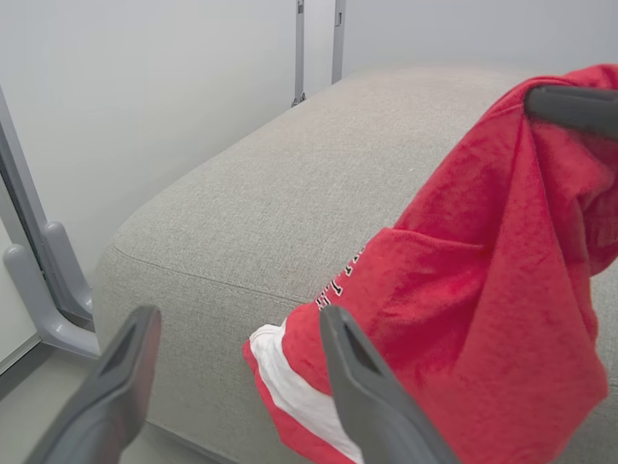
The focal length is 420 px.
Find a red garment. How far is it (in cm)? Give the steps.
Location: (462, 289)
Edge pixels: (420, 190), (606, 384)
Size in pixels = √((606 - 420)² + (384 - 190)²) = 269 px
Actual size ≈ 10.9 cm
Depth = focal length × actual size / size in pixels = 420 × 10.9 / 269 = 17.0 cm
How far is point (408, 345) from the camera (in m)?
0.20
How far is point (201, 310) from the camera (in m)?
0.37
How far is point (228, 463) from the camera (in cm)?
51.4
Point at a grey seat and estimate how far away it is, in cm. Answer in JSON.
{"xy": [231, 248], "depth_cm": 38.4}
